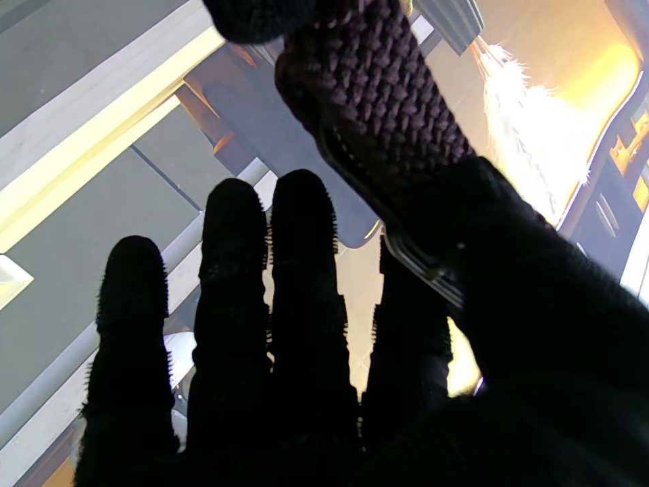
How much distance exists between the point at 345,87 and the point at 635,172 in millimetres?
919

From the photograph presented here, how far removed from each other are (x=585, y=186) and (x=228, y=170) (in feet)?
2.059

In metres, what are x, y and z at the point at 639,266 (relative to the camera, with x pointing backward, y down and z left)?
(-0.746, 0.044, -0.596)

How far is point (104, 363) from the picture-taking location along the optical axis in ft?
0.334

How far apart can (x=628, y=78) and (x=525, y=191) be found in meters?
0.413

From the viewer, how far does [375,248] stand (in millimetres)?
433

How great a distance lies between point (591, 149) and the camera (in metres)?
0.689

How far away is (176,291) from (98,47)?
235 mm

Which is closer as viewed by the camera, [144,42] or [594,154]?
[144,42]

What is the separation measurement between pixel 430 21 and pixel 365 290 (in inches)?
15.03

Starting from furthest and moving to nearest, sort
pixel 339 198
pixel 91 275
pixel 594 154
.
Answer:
1. pixel 594 154
2. pixel 339 198
3. pixel 91 275

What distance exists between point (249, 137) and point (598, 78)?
0.694 metres

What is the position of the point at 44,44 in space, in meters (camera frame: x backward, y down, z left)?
(-0.300, -0.175, 0.245)

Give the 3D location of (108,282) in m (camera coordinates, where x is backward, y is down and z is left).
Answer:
(-0.110, 0.012, 0.068)

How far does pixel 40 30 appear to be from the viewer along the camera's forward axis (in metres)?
0.300

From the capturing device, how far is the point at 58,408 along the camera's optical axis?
0.282 metres

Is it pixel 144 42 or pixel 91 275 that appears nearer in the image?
pixel 91 275

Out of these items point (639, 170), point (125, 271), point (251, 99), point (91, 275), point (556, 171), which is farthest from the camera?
point (639, 170)

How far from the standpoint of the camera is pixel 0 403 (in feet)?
0.866

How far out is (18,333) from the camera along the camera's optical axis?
27.4 cm

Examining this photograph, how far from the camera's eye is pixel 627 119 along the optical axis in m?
0.755

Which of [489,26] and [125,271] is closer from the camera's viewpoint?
[125,271]

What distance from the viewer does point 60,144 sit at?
29.9 cm
